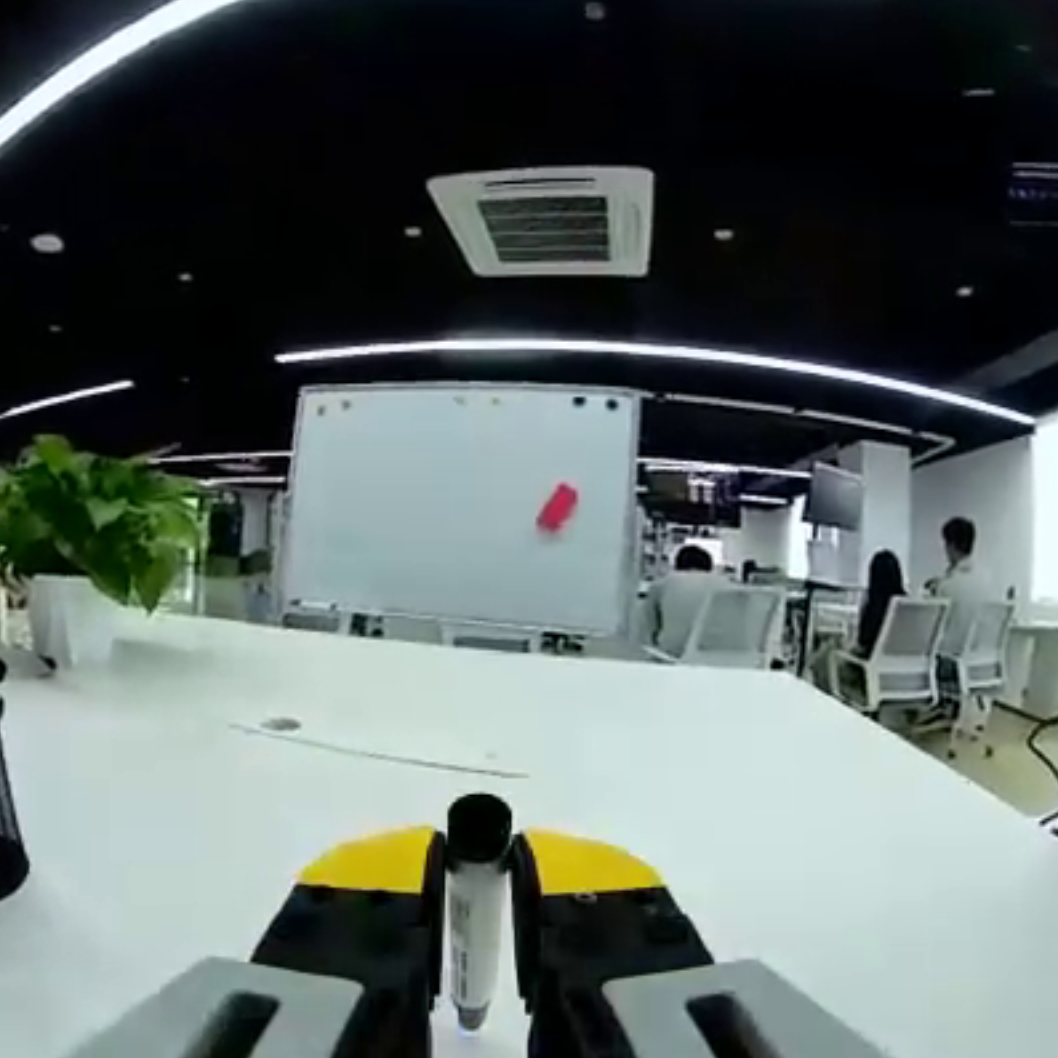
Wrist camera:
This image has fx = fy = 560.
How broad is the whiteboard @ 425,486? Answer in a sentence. The breadth of the whiteboard @ 425,486 is about 0.604 meters.
